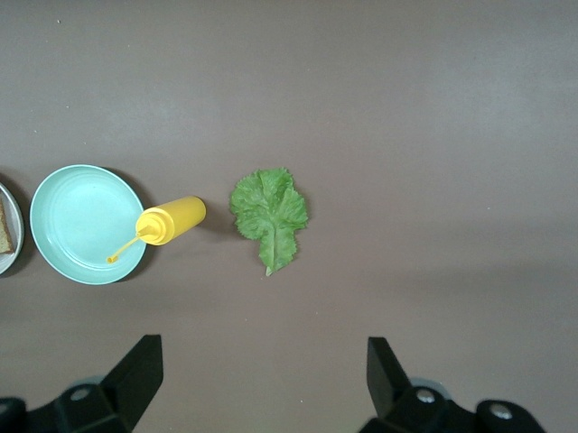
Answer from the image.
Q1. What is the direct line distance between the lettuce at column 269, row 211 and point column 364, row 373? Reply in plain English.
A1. Roughly 32.2 cm in a straight line.

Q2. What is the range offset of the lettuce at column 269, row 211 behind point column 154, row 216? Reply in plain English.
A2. 12.5 cm behind.

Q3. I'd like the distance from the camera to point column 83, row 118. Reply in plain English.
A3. Looks like 55.6 cm.

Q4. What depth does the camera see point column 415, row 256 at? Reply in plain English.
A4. About 55.1 cm from the camera.

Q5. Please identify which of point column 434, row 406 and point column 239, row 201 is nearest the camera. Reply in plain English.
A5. Point column 434, row 406 is nearer the lens.

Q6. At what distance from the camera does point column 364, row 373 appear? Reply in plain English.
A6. I'd say 59.5 cm.

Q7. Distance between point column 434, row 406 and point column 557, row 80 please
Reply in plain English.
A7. Best guess: 57.1 cm.

